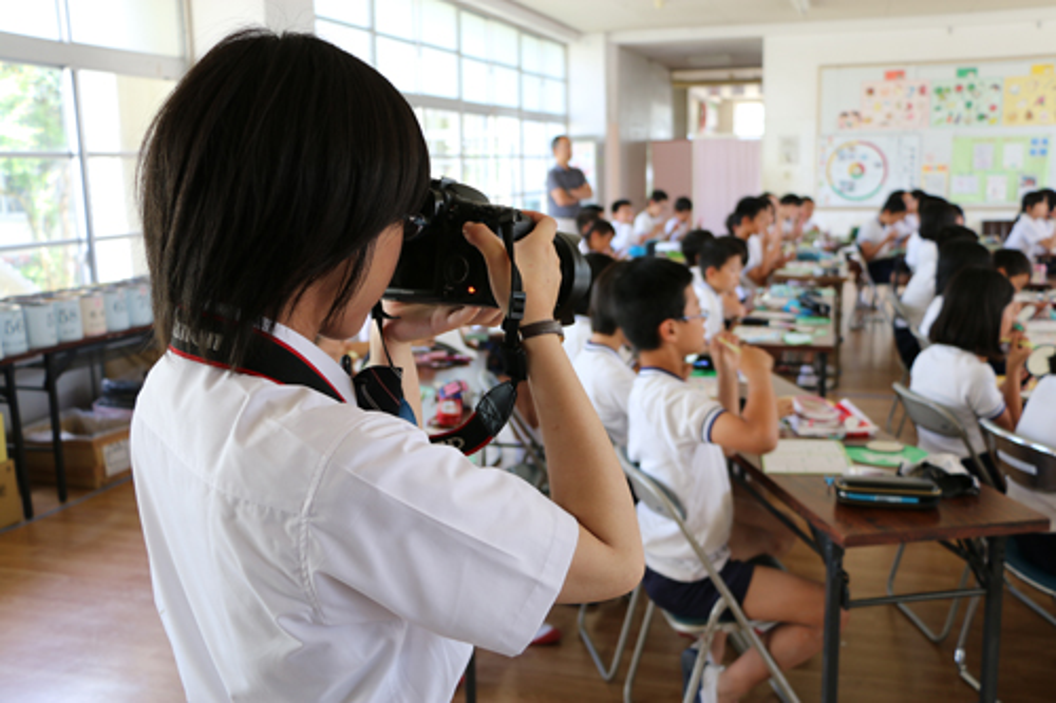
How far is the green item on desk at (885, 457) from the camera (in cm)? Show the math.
Edges: (847, 454), (927, 454)
Physical size ≈ 19.6 cm
Size in the image = 927 - 847 = 80 px
Focal length ≈ 870 px
Distance from the camera = focal length × physical size / size in the image = 870 × 19.6 / 80 = 213.2 cm
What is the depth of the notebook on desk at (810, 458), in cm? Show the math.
Edges: (761, 458), (849, 459)
Physical size ≈ 21.3 cm
Size in the image = √((849 - 761)² + (459 - 458)²) = 88 px
Distance from the camera = focal length × physical size / size in the image = 870 × 21.3 / 88 = 210.6 cm
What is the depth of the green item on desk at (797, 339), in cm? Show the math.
Edges: (782, 337), (812, 339)
Physical size ≈ 13.2 cm
Size in the image = √((812 - 782)² + (339 - 337)²) = 30 px
Distance from the camera = focal length × physical size / size in the image = 870 × 13.2 / 30 = 382.8 cm
